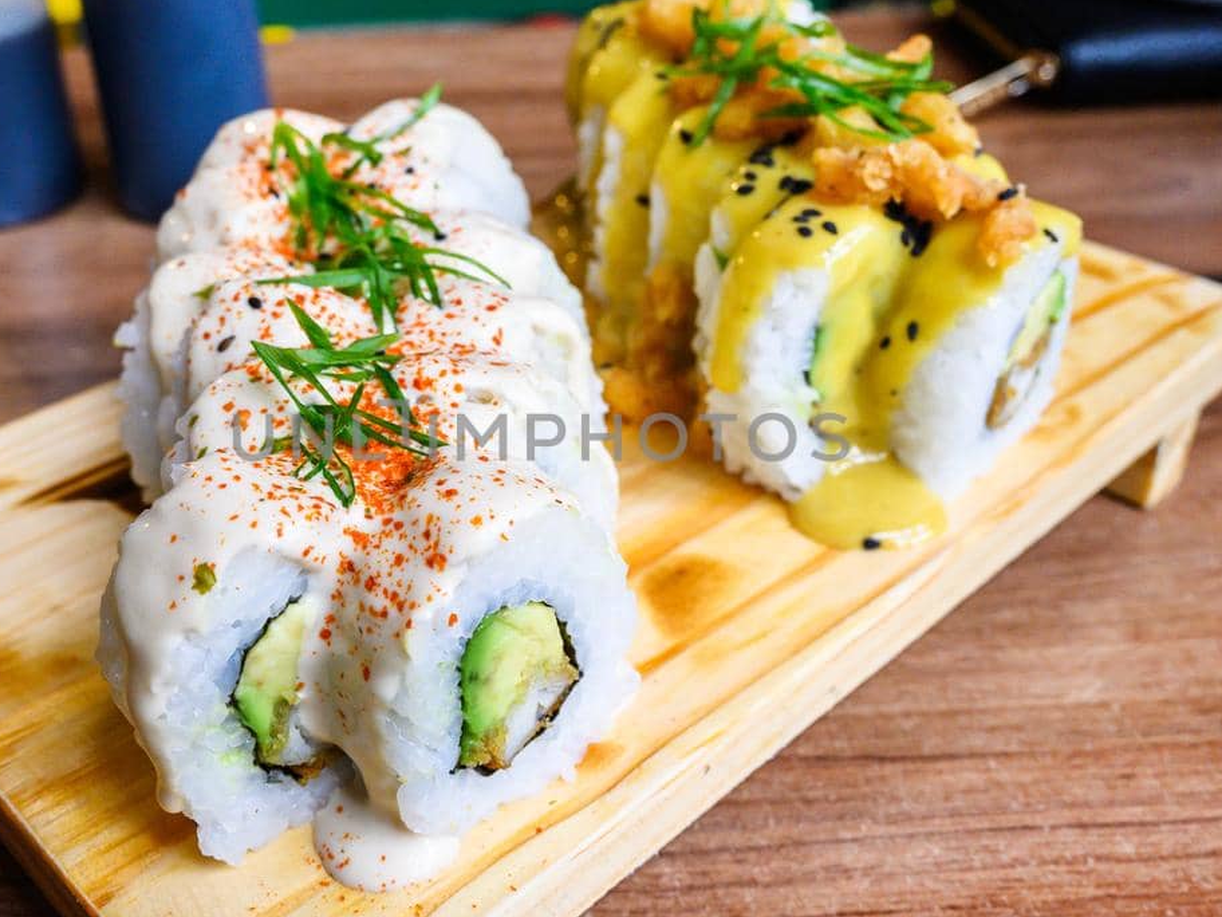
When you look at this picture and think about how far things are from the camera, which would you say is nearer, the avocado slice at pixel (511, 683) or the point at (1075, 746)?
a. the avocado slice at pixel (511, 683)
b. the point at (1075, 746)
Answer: a
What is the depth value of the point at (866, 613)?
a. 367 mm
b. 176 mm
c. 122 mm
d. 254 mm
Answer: d
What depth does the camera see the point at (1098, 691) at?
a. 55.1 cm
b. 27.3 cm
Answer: b
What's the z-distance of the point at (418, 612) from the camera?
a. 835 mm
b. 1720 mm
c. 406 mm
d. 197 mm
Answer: d
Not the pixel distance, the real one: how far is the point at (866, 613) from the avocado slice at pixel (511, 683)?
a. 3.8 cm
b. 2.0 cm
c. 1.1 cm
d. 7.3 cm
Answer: d
